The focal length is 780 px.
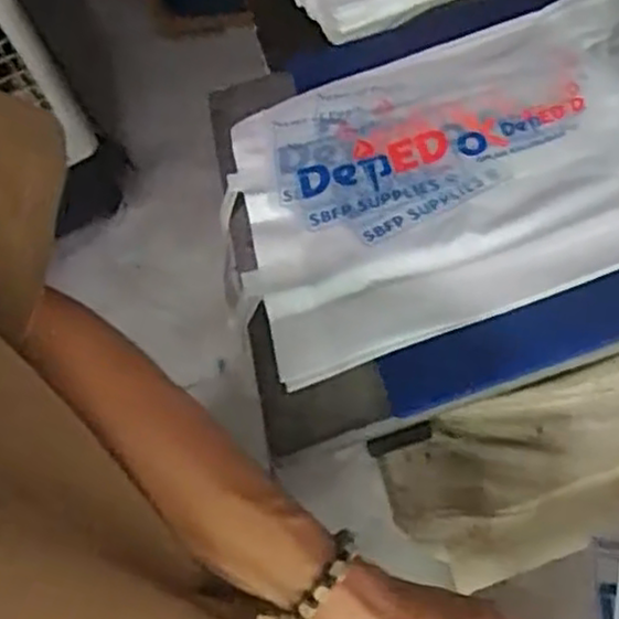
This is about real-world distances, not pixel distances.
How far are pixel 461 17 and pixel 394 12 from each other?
0.068m

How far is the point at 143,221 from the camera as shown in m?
1.876

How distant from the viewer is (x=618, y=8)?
635 millimetres

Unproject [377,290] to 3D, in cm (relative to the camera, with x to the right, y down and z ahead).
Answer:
(4.9, -1.4, 55.9)

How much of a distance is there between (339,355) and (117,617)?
229mm

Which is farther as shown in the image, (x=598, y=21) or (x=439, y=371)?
(x=598, y=21)

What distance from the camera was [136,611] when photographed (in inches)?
14.34

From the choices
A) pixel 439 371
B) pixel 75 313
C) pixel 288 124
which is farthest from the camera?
pixel 288 124

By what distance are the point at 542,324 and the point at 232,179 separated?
0.282 m

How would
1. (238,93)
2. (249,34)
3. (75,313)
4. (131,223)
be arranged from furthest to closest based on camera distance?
1. (249,34)
2. (131,223)
3. (238,93)
4. (75,313)

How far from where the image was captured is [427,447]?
0.628 meters

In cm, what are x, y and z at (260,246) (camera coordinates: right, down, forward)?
(-3.5, -4.9, 60.9)

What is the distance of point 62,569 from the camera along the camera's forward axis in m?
0.327

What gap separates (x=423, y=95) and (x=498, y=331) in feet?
0.748

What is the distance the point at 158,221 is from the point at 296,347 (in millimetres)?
1396

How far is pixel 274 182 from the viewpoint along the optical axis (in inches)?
24.83

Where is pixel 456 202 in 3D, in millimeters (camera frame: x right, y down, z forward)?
(112, -82, 586)

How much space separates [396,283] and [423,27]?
0.309 m

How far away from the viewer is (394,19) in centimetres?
73.7

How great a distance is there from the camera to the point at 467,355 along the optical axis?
20.56 inches

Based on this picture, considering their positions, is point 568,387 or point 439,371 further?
point 568,387

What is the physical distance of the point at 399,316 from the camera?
1.783ft
